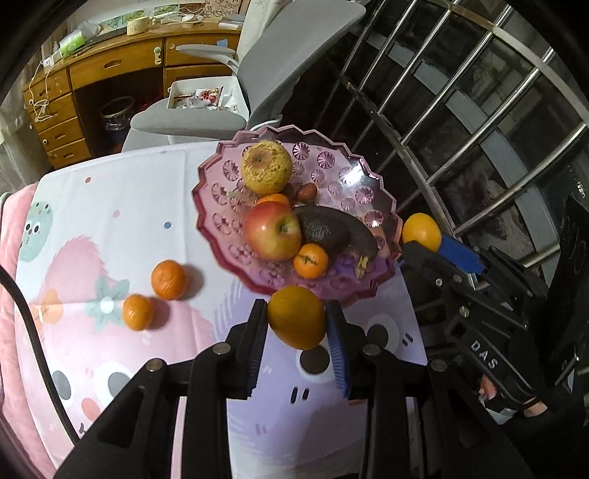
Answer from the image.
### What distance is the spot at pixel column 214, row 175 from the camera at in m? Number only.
0.260

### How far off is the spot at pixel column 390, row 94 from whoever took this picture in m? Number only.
0.422

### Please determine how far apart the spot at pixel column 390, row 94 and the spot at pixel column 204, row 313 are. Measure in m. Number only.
0.597

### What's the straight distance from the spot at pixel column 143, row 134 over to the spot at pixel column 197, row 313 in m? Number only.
0.676

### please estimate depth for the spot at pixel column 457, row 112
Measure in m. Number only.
0.298

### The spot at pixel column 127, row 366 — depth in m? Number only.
0.188

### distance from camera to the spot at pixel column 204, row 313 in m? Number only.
0.247

